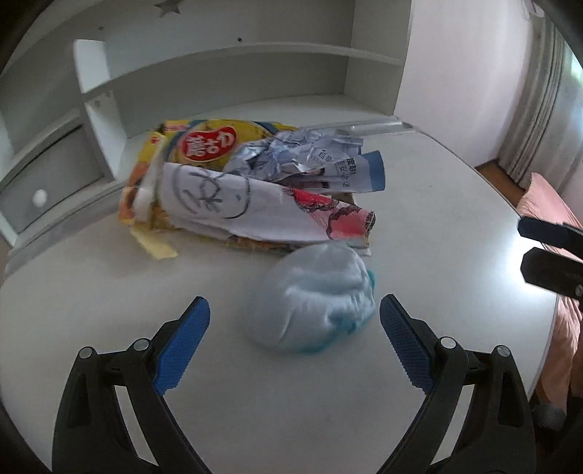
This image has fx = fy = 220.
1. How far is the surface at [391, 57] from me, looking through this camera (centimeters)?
27.2 centimeters
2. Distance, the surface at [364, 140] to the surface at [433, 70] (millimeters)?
672 millimeters
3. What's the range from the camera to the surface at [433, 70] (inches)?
20.7 inches
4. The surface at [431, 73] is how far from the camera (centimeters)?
53.5 centimeters
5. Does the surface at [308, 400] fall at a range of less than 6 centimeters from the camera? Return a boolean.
false
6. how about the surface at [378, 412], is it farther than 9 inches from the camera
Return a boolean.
false
